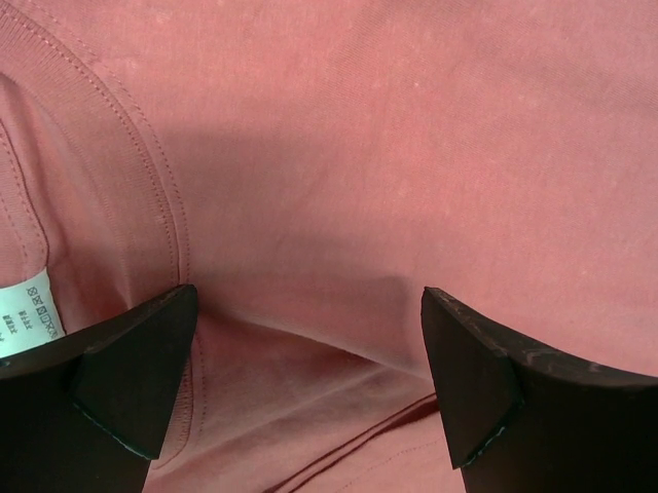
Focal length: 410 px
> Answer true or false: in the wrist camera view, the gripper is to the left of the small white label seen at <31, 324>.
Options: false | true
false
> If the two vertical halves of the frame changed places, would the small white label seen at <31, 324> be found to the left of the centre line?
Options: no | yes
no
